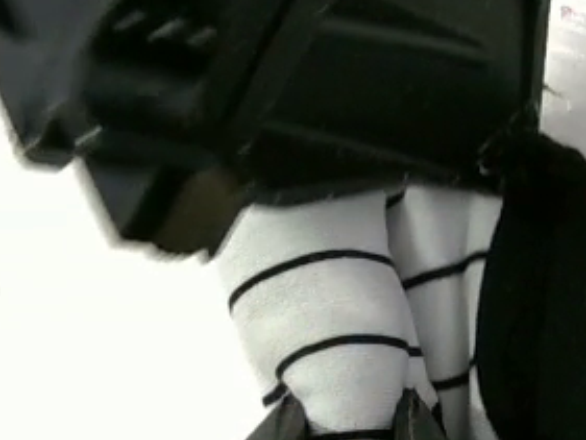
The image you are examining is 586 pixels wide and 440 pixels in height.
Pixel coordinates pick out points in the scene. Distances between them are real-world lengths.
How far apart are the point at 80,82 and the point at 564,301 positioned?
0.10 m

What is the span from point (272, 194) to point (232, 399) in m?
0.09

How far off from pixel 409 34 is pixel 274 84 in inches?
1.31

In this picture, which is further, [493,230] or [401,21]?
[493,230]

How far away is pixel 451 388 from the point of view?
0.14 meters

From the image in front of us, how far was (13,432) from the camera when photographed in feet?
0.71

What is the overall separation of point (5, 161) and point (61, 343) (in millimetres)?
58

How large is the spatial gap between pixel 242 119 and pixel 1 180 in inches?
6.86

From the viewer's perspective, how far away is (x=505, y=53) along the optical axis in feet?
0.41

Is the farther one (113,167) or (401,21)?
(401,21)

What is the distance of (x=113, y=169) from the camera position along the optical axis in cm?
7.0

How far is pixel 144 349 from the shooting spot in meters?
0.20

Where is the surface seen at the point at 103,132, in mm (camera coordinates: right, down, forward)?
(-14, -6, 65)

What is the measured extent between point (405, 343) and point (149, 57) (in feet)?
0.28

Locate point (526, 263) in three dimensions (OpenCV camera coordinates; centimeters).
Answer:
(4.2, 0.8, 14.4)

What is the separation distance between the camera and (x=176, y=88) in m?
0.07

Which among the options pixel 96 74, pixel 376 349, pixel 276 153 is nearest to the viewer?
pixel 96 74

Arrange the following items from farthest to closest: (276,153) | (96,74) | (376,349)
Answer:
(376,349) → (276,153) → (96,74)

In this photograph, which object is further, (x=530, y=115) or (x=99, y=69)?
(x=530, y=115)

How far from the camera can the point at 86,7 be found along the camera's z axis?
2.59 inches

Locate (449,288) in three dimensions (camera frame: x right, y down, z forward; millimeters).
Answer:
(29, 13, 149)

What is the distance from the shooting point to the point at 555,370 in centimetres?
13.5

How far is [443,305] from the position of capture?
5.82 inches
